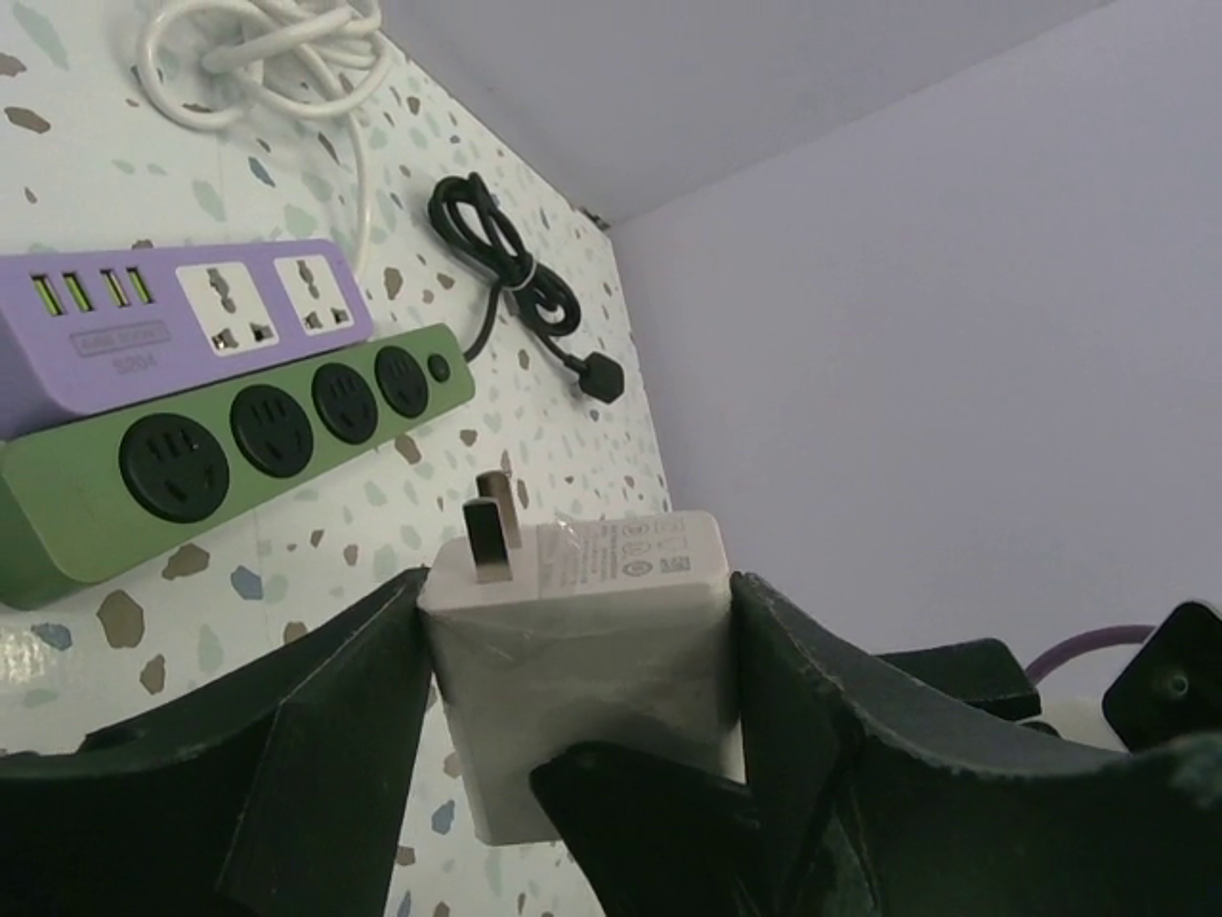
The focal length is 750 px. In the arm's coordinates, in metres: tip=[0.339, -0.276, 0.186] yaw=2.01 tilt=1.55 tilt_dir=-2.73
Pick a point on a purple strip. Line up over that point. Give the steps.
Purple strip: pixel (172, 316)
Spot straight below the gripper: (582, 587)
Error right in the picture ≈ -0.041 m
Error up in the picture ≈ 0.125 m
Picture right, in the arm's axes = (cos(yaw), sin(yaw)) = (cos(2.01), sin(2.01)) = (-0.425, 0.905)
Picture up, in the arm's axes = (-sin(yaw), cos(yaw)) = (-0.905, -0.425)
Move = error right × picture right + error up × picture up = -0.041 × (-0.425, 0.905) + 0.125 × (-0.905, -0.425) = (-0.096, -0.090) m
Goal = tip + move = (0.339, -0.276) + (-0.096, -0.090) = (0.243, -0.366) m
Length of the move = √((-0.096)² + (-0.090)²) = 0.132 m
Lined up before moving (within 0.02 m)? 0.132 ≥ 0.02, so no
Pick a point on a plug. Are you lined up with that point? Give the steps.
Plug: pixel (592, 650)
Spot straight below the gripper: (582, 587)
Error right in the picture ≈ -0.009 m
Error up in the picture ≈ -0.019 m
Picture right, in the arm's axes = (cos(yaw), sin(yaw)) = (cos(2.01), sin(2.01)) = (-0.425, 0.905)
Picture up, in the arm's axes = (-sin(yaw), cos(yaw)) = (-0.905, -0.425)
Move = error right × picture right + error up × picture up = -0.009 × (-0.425, 0.905) + (-0.019) × (-0.905, -0.425) = (0.021, 0.000) m
Goal = tip + move = (0.339, -0.276) + (0.021, 0.000) = (0.360, -0.276) m
Length of the move = √(0.021² + 0.000²) = 0.021 m
Lined up (within 0.02 m)? 0.021 ≥ 0.02, so no
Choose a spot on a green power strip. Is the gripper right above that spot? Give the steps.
Green power strip: pixel (230, 449)
Spot straight below the gripper: (582, 587)
Error right in the picture ≈ -0.001 m
Error up in the picture ≈ 0.096 m
Picture right, in the arm's axes = (cos(yaw), sin(yaw)) = (cos(2.01), sin(2.01)) = (-0.425, 0.905)
Picture up, in the arm's axes = (-sin(yaw), cos(yaw)) = (-0.905, -0.425)
Move = error right × picture right + error up × picture up = -0.001 × (-0.425, 0.905) + 0.096 × (-0.905, -0.425) = (-0.086, -0.042) m
Goal = tip + move = (0.339, -0.276) + (-0.086, -0.042) = (0.253, -0.318) m
Length of the move = √((-0.086)² + (-0.042)²) = 0.096 m
Lined up (within 0.02 m)? 0.096 ≥ 0.02, so no
